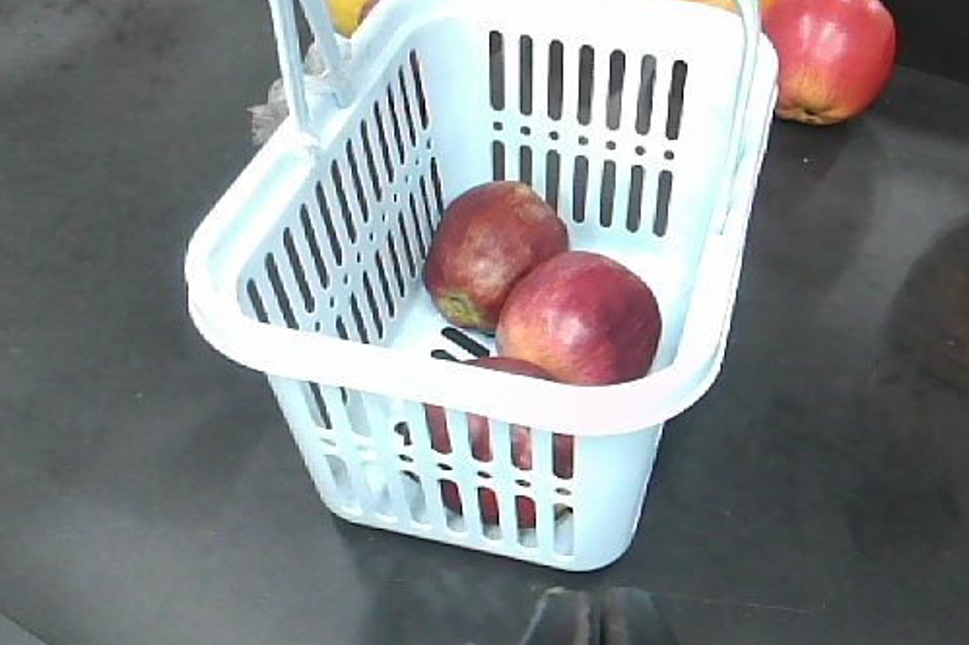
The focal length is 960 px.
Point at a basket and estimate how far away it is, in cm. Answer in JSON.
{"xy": [620, 101], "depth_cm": 52.3}
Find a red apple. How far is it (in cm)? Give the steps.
Position in the image: (581, 317)
Endpoints: (516, 286), (654, 352)
Size in pixels = √((654 − 516)² + (352 − 286)²) = 153 px
Actual size ≈ 7.5 cm
Depth = focal length × actual size ÷ size in pixels = 960 × 7.5 ÷ 153 = 47.1 cm
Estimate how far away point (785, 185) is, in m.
0.65
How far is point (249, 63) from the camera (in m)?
0.71
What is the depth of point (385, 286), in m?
0.51
